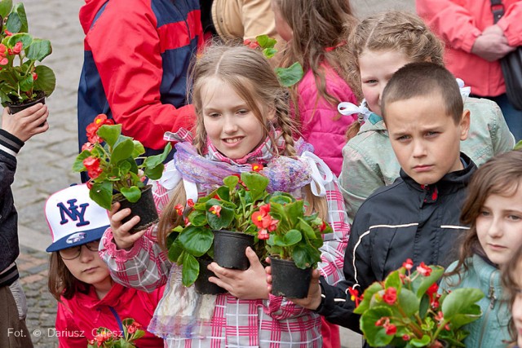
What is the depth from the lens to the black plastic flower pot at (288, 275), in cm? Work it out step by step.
Opposite edges: (271, 276), (312, 276)
Physical span parallel to the image plane ≈ 13.6 cm
Span in pixels = 312 − 271 = 41 px
Focal length ≈ 1640 px
Depth = focal length × physical span / span in pixels = 1640 × 13.6 / 41 = 544.0 cm
